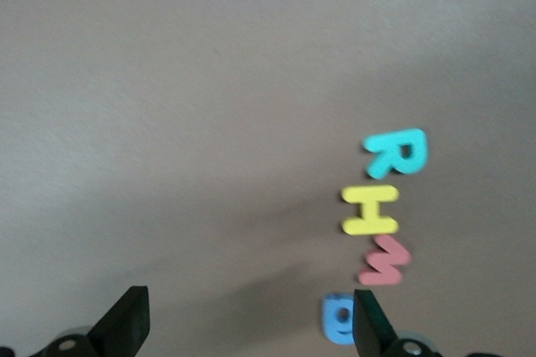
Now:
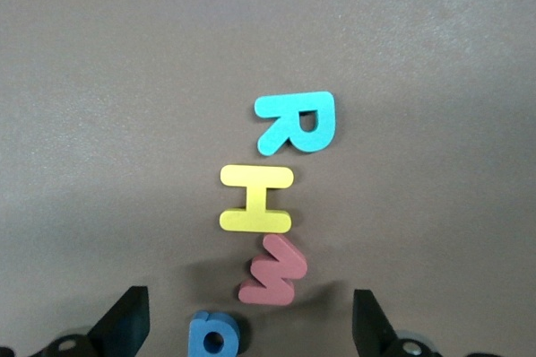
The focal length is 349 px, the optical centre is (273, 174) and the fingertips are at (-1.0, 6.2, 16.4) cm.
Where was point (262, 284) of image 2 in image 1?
[377, 270]
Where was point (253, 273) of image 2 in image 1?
[370, 263]
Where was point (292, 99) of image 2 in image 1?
[393, 136]
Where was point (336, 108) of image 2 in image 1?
[426, 140]
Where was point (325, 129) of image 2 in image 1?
[419, 156]
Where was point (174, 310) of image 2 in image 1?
[307, 293]
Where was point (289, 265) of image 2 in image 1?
[396, 255]
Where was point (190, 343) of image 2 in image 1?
[324, 316]
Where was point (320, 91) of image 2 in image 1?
[414, 129]
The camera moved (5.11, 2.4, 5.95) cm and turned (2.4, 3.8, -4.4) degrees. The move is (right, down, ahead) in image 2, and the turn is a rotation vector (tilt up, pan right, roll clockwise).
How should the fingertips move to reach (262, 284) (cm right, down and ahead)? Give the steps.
Same point in image 1: (377, 270)
Lens distortion: small
With the camera's turn undone = (377, 270) rotated by (-2.4, -3.8, 4.4) degrees = (345, 291)
Shift in x = 345 - 262 = 83 px
Pixels from centre = 345 - 273 = 72 px
Depth = (focal length * move right - pixels from centre * move ahead) / shift = (349 * 5.11 - 72 * 5.95) / 83 = (1783.39 - 428.4) / 83 = 1354.99 / 83 = 16.3 cm
Right of the camera = (x - centre x) * depth / focal length = (262 - 273) * 16.3 / 349 = -0.5 cm
Down from the camera = (y - centre y) * depth / focal length = (284 - 174) * 16.3 / 349 = 5.1 cm
Offset = (right, down, depth) - fingertips = (-0.5, 5.1, 16.3) - (-1.0, 6.2, 16.4) = (0.5, -1.1, -0.1) cm
Between the fingers? maybe
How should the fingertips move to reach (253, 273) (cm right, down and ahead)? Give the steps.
Same point in image 1: (370, 263)
Lens distortion: small
With the camera's turn undone = (370, 263) rotated by (-2.4, -3.8, 4.4) degrees = (339, 284)
Shift in x = 339 - 253 = 86 px
Pixels from centre = 339 - 273 = 66 px
Depth = (focal length * move right - pixels from centre * move ahead) / shift = (349 * 5.11 - 66 * 5.95) / 86 = (1783.39 - 392.7) / 86 = 1390.69 / 86 = 16.2 cm
Right of the camera = (x - centre x) * depth / focal length = (253 - 273) * 16.2 / 349 = -0.9 cm
Down from the camera = (y - centre y) * depth / focal length = (273 - 174) * 16.2 / 349 = 4.6 cm
Offset = (right, down, depth) - fingertips = (-0.9, 4.6, 16.2) - (-1.0, 6.2, 16.4) = (0.1, -1.6, -0.2) cm
Between the fingers? maybe
